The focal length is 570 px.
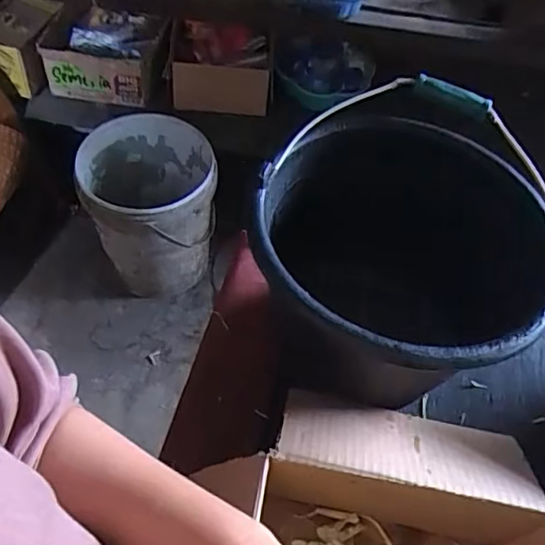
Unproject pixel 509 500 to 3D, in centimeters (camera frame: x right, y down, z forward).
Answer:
(19.3, 18.6, 46.7)

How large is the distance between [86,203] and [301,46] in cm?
64.4

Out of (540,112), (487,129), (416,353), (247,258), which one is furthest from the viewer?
(540,112)

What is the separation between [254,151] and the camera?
1.518 metres

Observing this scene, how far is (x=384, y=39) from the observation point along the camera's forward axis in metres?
1.265

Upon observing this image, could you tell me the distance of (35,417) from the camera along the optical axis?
1.096 feet

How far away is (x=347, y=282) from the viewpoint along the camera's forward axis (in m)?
0.727

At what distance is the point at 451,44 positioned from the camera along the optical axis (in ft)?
3.919

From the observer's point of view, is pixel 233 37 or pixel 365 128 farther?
pixel 233 37

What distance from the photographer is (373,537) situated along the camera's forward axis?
0.555m

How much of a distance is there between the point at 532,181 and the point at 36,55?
121.2 cm

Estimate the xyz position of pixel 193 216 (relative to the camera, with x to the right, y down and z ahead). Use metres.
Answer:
(-0.173, -0.123, 1.252)

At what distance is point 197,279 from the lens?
4.867 ft

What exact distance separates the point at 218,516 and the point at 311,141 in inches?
14.86

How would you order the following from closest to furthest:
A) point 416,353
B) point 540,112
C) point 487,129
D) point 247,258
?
point 416,353 < point 487,129 < point 247,258 < point 540,112

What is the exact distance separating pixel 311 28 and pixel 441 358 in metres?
1.090

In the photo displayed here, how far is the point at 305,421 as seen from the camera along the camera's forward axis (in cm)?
52.7

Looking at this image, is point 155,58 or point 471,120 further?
point 155,58

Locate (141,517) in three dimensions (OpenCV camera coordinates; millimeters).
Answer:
(-70, 132, 308)

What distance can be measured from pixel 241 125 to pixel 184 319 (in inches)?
20.26

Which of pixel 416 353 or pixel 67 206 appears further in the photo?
pixel 67 206

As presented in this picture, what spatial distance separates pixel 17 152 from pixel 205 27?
21.59 inches

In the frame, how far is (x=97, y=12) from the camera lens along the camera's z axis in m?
1.488
